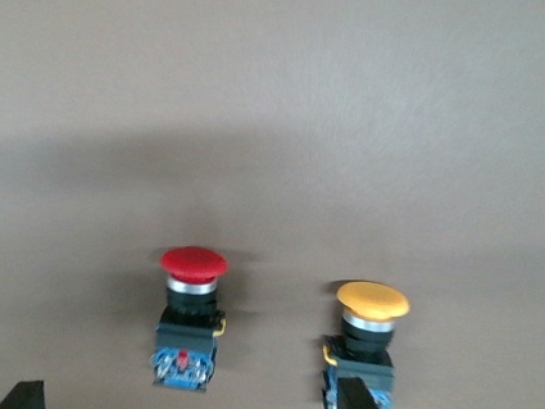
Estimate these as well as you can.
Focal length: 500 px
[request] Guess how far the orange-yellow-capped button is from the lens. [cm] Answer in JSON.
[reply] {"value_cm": 27.2}
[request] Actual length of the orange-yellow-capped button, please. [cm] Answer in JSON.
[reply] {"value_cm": 3.9}
